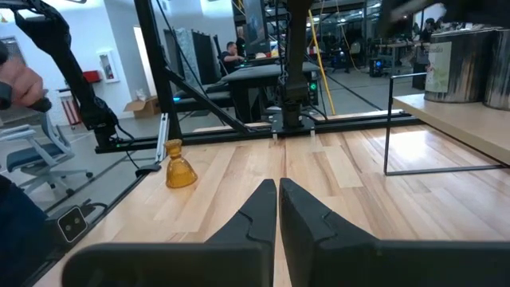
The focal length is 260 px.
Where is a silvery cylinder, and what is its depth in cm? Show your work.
Position in the image: (460, 48)
Edges: (455, 102), (462, 31)
Size in pixels = √((462 - 455)² + (102 - 31)²) = 71 px
True size ≈ 9.1 cm
Depth = focal length · true size / size in pixels = 260 · 9.1 / 71 = 33.3 cm
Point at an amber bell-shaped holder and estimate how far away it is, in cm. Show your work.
Position in the image: (181, 175)
Edges: (180, 139), (181, 186)
Size in pixels = √((181 - 180)² + (186 - 139)²) = 47 px
True size ≈ 9.9 cm
Depth = focal length · true size / size in pixels = 260 · 9.9 / 47 = 54.8 cm
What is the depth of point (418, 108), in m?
0.35
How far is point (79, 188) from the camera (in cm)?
258.0
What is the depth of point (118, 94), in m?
5.11
